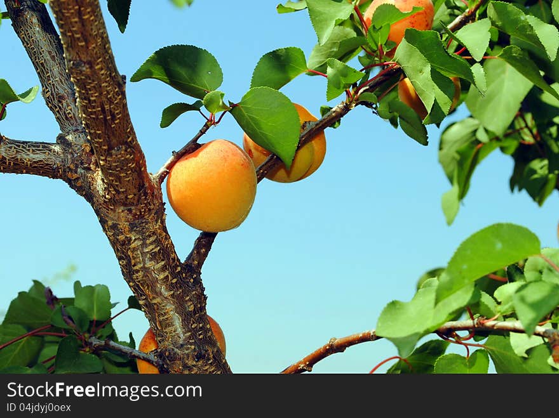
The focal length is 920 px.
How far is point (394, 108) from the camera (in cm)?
59.6
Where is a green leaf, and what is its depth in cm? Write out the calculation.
Location: (486, 255)
Opposite edges: (437, 288), (530, 231)
Apparent span = sqrt((530 - 437)^2 + (288 - 231)^2) = 109 px
Actual span ≈ 5.0 cm
Depth = focal length * actual span / apparent span = 920 * 5.0 / 109 = 42.2 cm
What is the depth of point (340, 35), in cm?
57.6
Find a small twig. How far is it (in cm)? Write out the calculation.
Location: (122, 350)
Opposite edges: (87, 339), (162, 363)
Apparent span = sqrt((162 - 87)^2 + (363 - 339)^2) = 79 px
Actual span ≈ 5.1 cm
Depth = focal length * actual span / apparent span = 920 * 5.1 / 79 = 59.4 cm
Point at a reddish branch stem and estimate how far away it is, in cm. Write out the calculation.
Location: (180, 154)
Opposite edges: (155, 179), (210, 124)
Apparent span = sqrt((210 - 155)^2 + (179 - 124)^2) = 78 px
Actual span ≈ 4.7 cm
Depth = focal length * actual span / apparent span = 920 * 4.7 / 78 = 55.4 cm
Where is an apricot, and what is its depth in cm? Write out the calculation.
Location: (213, 186)
Opposite edges: (185, 222), (242, 149)
Apparent span = sqrt((242 - 185)^2 + (222 - 149)^2) = 93 px
Actual span ≈ 5.5 cm
Depth = focal length * actual span / apparent span = 920 * 5.5 / 93 = 54.4 cm
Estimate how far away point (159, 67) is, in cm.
54.5
